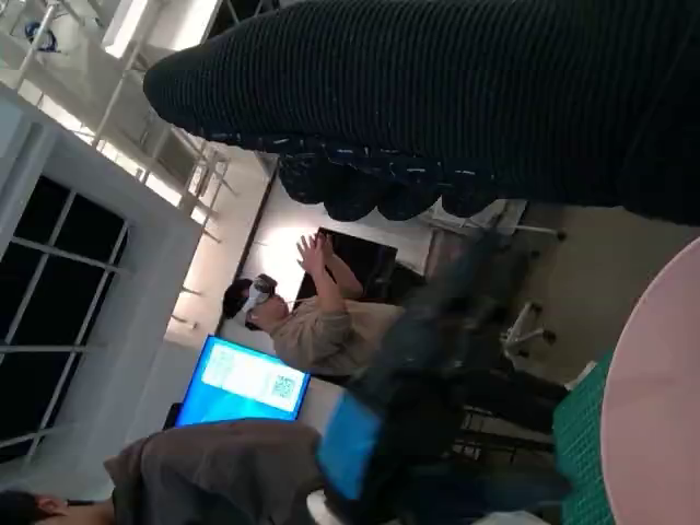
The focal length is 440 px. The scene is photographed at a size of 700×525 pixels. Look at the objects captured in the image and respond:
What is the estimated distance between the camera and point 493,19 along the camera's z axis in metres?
0.084

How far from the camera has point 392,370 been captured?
20.4cm

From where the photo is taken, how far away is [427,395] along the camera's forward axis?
21.1cm

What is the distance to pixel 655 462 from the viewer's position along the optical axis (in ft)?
0.843

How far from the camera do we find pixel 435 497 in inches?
8.21

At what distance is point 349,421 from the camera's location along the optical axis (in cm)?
21.2

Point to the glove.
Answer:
[459,89]

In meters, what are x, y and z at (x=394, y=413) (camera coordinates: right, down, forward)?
(0.021, 0.071, 0.203)

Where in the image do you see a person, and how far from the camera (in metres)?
[318,329], 1.384 metres

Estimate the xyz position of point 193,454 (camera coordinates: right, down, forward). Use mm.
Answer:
(-267, 332, 750)

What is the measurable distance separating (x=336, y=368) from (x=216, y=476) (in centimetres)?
74.0

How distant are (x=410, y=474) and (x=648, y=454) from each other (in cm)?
15.5

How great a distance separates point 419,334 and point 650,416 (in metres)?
0.176

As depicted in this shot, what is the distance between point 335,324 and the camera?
1368 mm

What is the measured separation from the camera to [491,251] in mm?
213

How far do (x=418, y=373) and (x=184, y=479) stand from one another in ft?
2.301
